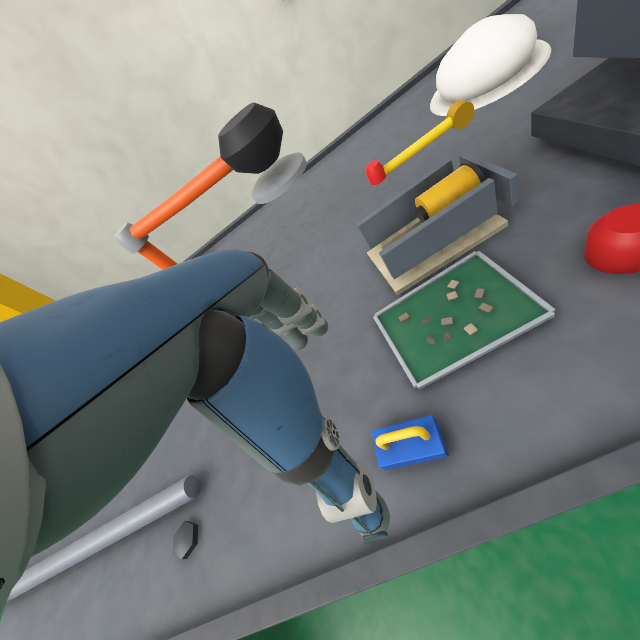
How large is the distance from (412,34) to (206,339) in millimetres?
4141

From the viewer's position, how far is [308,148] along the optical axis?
10.931 ft

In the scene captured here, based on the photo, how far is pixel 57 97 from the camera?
8.324 ft

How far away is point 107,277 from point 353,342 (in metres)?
4.325

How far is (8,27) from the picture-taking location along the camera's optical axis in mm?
2218

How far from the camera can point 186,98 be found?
2.763 m

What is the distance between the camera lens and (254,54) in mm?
2678

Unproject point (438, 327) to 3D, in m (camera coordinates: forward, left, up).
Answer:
(0.490, -0.206, -0.013)

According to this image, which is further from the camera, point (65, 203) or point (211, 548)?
point (65, 203)

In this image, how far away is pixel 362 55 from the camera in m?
2.888

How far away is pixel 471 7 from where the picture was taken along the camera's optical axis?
2.855 m

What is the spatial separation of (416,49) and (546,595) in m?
4.246

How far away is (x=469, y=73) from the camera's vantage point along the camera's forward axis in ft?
2.475

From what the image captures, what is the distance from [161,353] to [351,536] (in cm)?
44.4

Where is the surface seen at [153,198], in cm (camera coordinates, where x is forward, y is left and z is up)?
(326.6, 192.4, 140.4)

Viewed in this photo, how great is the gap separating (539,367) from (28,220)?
457.4 centimetres

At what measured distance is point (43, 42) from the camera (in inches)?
91.00

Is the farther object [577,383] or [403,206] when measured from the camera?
[403,206]

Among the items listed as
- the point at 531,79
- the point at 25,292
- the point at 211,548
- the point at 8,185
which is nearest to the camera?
the point at 211,548

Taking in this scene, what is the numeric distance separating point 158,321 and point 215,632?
1.826 ft

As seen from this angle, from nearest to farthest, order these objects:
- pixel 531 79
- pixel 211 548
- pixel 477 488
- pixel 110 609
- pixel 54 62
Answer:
pixel 477 488 < pixel 211 548 < pixel 110 609 < pixel 531 79 < pixel 54 62

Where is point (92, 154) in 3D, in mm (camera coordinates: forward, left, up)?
(2864, 2305, 1677)

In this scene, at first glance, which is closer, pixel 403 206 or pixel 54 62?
pixel 403 206
